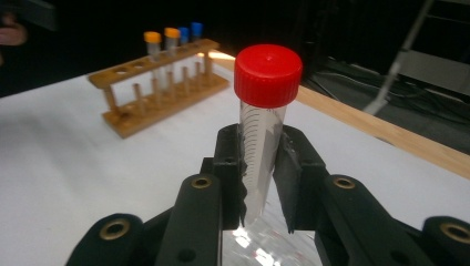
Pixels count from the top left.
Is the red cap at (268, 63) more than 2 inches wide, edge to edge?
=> nope
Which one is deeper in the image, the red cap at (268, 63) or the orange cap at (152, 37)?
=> the orange cap
